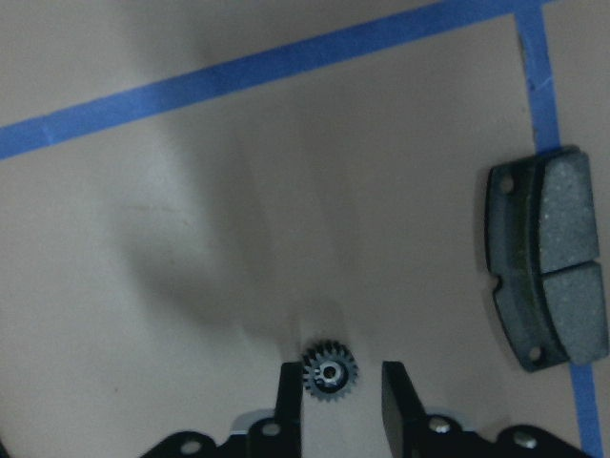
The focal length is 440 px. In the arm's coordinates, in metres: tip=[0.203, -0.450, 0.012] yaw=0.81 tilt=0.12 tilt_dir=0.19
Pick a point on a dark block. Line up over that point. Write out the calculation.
Dark block: pixel (548, 257)
Spot straight below the gripper: (336, 373)
Error right in the image ~ 0.081 m
Error up in the image ~ 0.043 m
Image right, in the arm's axes = (cos(yaw), sin(yaw)) = (cos(0.81), sin(0.81)) = (0.689, 0.724)
Image up, in the arm's axes = (-sin(yaw), cos(yaw)) = (-0.724, 0.689)
Move = error right * image right + error up * image up = 0.081 * (0.689, 0.724) + 0.043 * (-0.724, 0.689) = (0.025, 0.088) m
Goal = tip + move = (0.203, -0.450) + (0.025, 0.088) = (0.228, -0.362) m
Distance to move = sqrt(0.025**2 + 0.088**2) = 0.091 m
Already lined up (within 0.02 m)? 0.091 >= 0.02, so no
